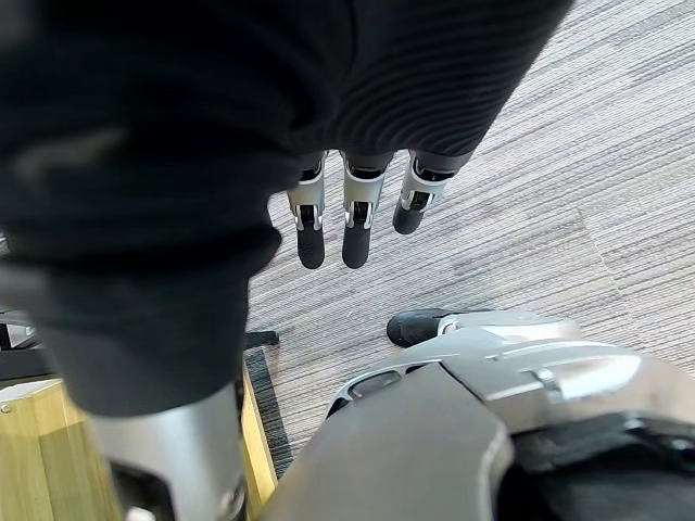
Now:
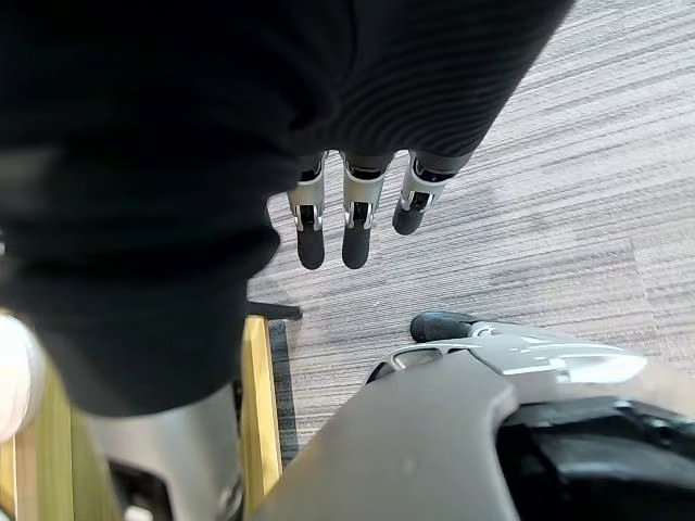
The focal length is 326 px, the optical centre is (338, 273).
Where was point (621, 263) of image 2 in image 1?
[574, 233]
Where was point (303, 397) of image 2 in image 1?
[293, 422]
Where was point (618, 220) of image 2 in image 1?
[563, 194]
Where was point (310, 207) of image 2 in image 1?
on the gripper
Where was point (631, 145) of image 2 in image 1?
[562, 121]
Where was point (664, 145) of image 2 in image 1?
[593, 116]
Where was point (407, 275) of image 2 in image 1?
[375, 279]
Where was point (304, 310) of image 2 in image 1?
[280, 333]
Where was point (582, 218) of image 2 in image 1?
[529, 197]
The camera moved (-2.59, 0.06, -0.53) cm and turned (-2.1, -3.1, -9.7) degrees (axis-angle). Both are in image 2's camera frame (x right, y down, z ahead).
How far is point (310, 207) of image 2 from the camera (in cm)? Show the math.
Same point in image 1: it moves with the camera, so can't triangulate
Estimated depth ~ 14.7 cm
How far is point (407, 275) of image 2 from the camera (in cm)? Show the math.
Same point in image 1: (375, 279)
Lens distortion: small
Without the rotation = (375, 279) rotated by (2.1, 3.1, 9.7) degrees = (392, 275)
Parallax in x = 392 - 407 = -15 px
Pixels from centre = 392 - 338 = 54 px
Depth = (focal length * move right - pixels from centre * move ahead) / parallax = (326 * (-2.59) - 54 * (-0.53)) / (-15) = (-844.34 - (-28.62)) / (-15) = -815.72 / (-15) = 54.4 cm
